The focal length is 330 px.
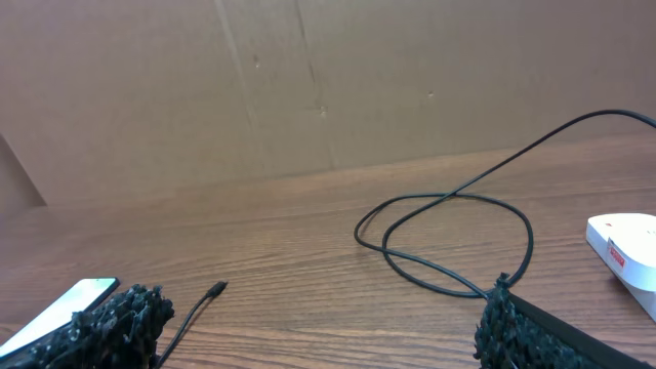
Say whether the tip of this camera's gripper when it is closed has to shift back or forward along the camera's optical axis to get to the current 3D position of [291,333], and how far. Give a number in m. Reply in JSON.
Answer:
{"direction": "forward", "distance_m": 0.227}

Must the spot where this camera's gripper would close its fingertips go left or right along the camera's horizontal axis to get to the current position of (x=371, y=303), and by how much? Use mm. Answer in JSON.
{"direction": "right", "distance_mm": 47}

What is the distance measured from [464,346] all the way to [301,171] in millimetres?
470

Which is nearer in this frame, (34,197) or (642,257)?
(642,257)

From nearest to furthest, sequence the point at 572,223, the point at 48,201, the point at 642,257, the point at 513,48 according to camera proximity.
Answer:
the point at 642,257 < the point at 572,223 < the point at 513,48 < the point at 48,201

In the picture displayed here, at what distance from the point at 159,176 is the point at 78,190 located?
0.875 ft

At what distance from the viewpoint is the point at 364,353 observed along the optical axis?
0.934 feet

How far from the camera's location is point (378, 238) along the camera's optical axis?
0.425 meters

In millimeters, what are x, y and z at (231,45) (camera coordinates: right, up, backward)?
(-170, 249, -601)

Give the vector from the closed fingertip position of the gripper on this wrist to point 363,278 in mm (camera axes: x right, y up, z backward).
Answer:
(42, -70, -271)

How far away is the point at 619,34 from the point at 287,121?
528 mm

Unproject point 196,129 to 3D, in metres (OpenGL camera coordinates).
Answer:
(-0.269, 0.112, -0.694)

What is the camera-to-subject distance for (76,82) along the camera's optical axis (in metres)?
0.708

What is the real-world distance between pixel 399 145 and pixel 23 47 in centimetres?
80.9

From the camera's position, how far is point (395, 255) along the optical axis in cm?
38.8

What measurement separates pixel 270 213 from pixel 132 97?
1.348 ft

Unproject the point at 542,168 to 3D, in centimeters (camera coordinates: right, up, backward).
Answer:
(31.9, 2.1, -48.4)

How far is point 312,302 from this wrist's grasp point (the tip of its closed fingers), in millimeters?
273

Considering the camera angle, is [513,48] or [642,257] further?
[513,48]

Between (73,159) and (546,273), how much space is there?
974 mm

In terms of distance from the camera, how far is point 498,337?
88 millimetres

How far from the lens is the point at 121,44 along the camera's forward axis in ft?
2.123

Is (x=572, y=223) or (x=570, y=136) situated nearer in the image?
(x=572, y=223)

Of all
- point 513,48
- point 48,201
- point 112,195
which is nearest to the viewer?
point 513,48

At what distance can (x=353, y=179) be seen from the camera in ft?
1.958

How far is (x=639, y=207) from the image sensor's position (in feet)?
1.198

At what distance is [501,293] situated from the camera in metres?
0.088
